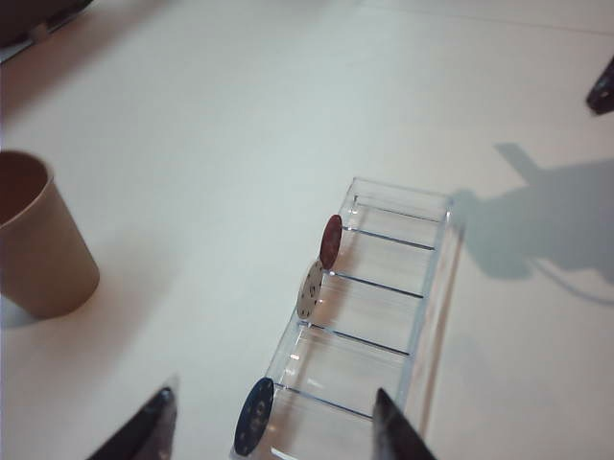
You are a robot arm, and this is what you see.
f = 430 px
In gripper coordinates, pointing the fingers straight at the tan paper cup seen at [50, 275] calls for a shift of 152mm left and 73mm down.
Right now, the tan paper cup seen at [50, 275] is 228mm from the gripper tips.
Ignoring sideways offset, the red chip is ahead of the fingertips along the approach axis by 188mm.
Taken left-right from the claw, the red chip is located 18mm right.
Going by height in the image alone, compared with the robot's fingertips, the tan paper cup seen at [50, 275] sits higher.
